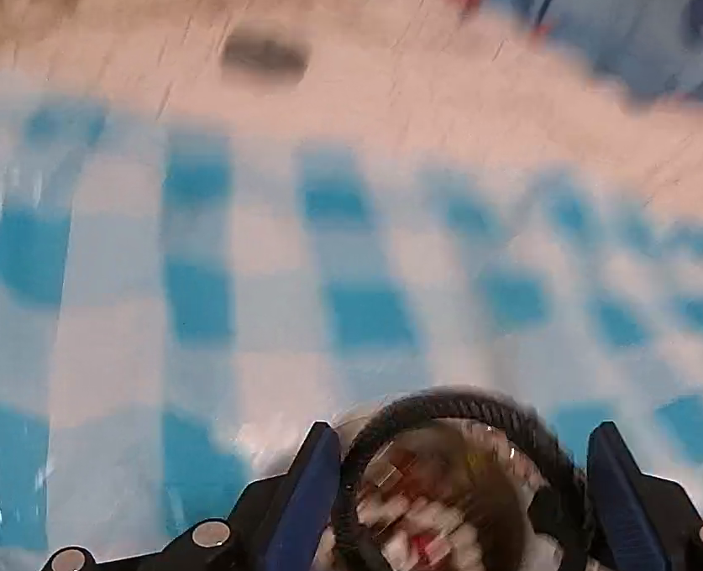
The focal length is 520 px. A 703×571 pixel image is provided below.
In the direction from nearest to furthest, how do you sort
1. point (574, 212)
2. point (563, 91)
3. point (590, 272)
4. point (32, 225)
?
point (32, 225) < point (590, 272) < point (574, 212) < point (563, 91)

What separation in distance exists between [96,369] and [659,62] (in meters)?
1.055

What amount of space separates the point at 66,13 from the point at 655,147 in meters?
0.868

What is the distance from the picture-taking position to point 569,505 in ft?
0.426

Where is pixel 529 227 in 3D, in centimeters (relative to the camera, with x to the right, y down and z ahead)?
(14.9, -5.0, 41.6)

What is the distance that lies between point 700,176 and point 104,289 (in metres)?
0.864

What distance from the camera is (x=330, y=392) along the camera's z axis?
0.861 ft

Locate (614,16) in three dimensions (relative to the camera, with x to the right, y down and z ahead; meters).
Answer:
(0.477, -0.532, 0.807)

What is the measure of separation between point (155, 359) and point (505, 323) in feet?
0.678

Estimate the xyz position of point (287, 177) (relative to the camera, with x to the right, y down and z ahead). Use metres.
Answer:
(-0.051, -0.082, 0.391)

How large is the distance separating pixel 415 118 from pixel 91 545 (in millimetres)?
506

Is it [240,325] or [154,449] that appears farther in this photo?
[240,325]

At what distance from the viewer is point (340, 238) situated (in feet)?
1.171

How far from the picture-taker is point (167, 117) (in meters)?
0.394

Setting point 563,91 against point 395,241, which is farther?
point 563,91

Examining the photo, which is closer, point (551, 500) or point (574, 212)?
point (551, 500)

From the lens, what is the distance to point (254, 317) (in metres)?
0.281

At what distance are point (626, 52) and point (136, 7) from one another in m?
0.857

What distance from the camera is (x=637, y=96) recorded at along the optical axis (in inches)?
33.36

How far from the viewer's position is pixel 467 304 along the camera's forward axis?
33.6cm

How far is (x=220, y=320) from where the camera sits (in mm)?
271

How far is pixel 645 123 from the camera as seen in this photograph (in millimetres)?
733

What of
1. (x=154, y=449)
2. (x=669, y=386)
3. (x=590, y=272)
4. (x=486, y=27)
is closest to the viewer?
(x=154, y=449)
